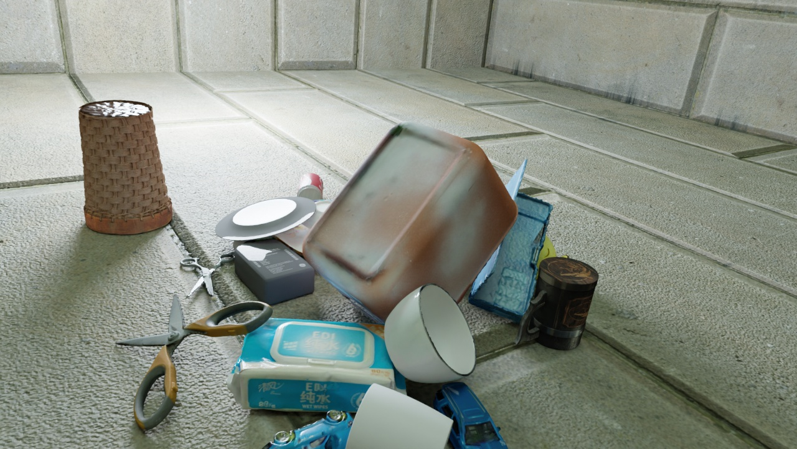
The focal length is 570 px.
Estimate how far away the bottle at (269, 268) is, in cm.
91.3
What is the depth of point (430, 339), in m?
0.64
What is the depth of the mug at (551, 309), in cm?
80.2
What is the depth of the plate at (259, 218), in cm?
100.0
